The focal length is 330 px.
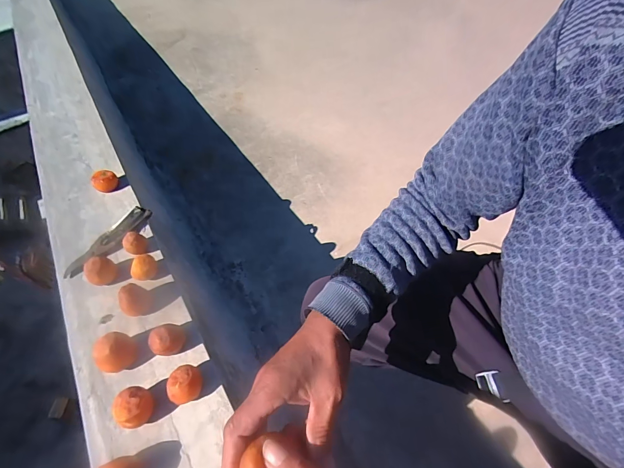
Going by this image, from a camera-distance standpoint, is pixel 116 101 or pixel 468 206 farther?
pixel 116 101

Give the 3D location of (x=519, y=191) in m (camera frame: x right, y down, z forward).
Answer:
(0.188, -0.038, 0.293)

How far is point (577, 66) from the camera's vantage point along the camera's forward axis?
8.06 inches

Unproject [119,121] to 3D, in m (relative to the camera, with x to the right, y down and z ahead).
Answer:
(-0.802, -0.471, 1.355)

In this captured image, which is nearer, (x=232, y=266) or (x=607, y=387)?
(x=607, y=387)

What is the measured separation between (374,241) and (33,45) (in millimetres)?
1640

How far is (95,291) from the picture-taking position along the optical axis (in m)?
0.600

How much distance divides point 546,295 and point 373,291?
0.156 metres

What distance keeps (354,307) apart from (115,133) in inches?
51.17

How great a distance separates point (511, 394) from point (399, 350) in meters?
0.150

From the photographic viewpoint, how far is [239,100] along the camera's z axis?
1.568 metres

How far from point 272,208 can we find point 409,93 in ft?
3.586

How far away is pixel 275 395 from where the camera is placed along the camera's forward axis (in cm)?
28.4

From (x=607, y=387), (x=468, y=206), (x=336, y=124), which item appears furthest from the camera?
(x=336, y=124)

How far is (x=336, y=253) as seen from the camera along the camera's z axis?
3.275ft

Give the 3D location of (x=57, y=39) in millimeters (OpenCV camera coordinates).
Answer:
(-1030, -785, 1314)

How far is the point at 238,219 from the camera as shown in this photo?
110.3 cm

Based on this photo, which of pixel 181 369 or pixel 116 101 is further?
pixel 116 101

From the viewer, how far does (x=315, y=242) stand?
3.388ft

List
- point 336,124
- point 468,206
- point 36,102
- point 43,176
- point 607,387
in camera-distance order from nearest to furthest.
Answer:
point 607,387 → point 468,206 → point 43,176 → point 36,102 → point 336,124

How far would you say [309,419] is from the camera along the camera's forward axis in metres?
0.291

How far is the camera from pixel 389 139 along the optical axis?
1356 millimetres

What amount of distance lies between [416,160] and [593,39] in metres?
1.086
